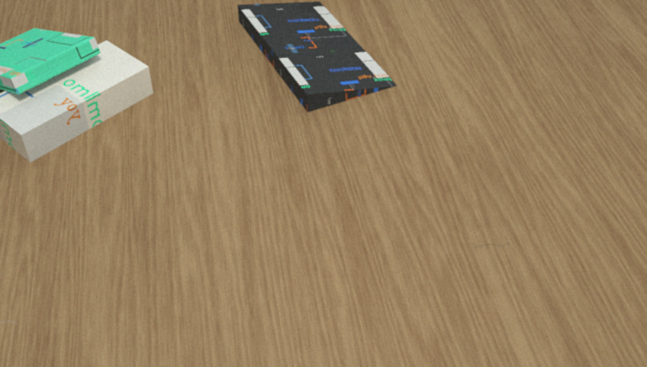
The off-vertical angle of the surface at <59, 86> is 90°.
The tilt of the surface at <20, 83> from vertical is 19°.
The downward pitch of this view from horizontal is 43°.
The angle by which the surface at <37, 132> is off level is 90°.
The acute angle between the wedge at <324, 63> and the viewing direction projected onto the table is 26°.
